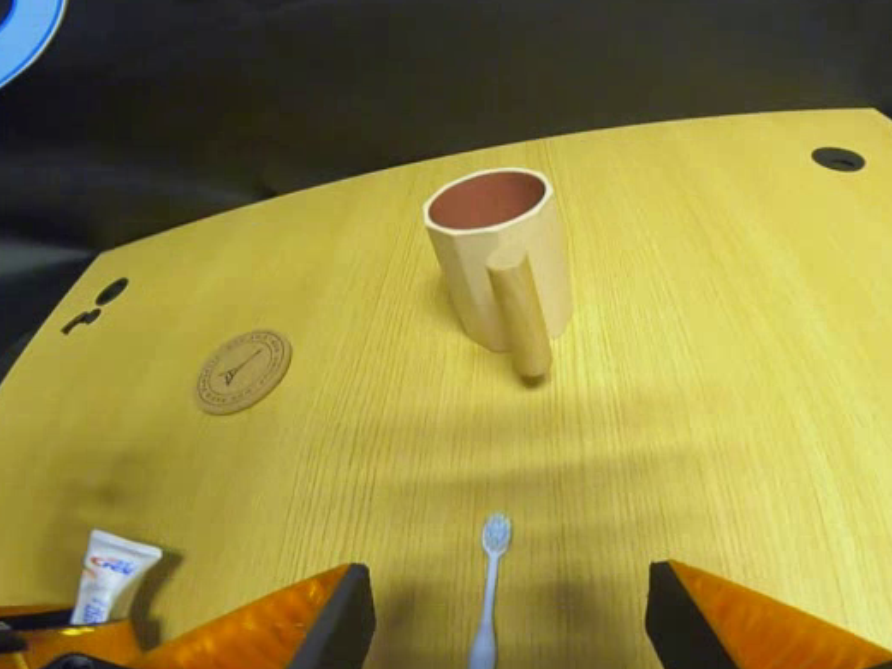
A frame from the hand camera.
**For the beige cup to reach the round coaster seen at <243, 367>, which vertical direction in the image does it need to move? Answer in JSON.**
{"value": "down"}

**The round coaster seen at <243, 367> is fixed in place; which horizontal direction should the beige cup be shifted to reach it? Answer in JSON.**
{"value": "left"}

**Is the gripper opening of 9.8 centimeters wide enough to fit around the beige cup? Answer in JSON.**
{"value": true}

